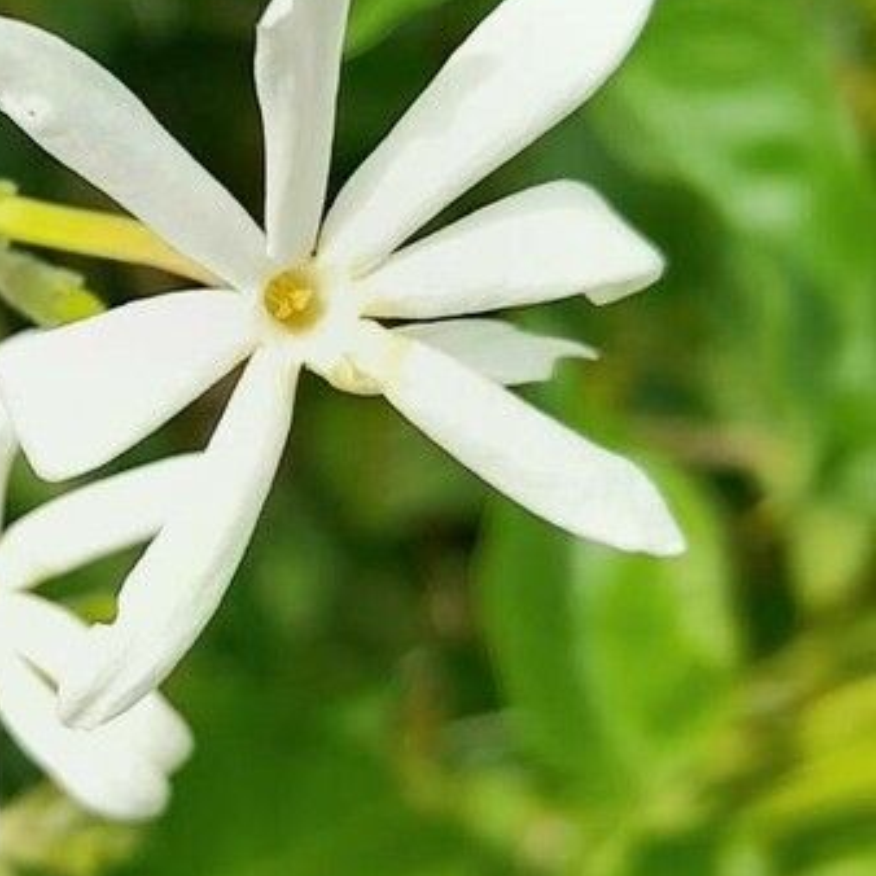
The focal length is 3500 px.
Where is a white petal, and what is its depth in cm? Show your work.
Position in the image: (190, 550)
Edge pixels: (92, 726), (296, 361)
Size in the image = sqrt((296 - 92)^2 + (726 - 361)^2) = 418 px
Actual size: about 1.7 cm
Distance from the camera = focal length * actual size / size in the image = 3500 * 1.7 / 418 = 14.2 cm
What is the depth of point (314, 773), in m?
0.221
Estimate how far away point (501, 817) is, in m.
0.237
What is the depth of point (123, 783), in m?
0.165
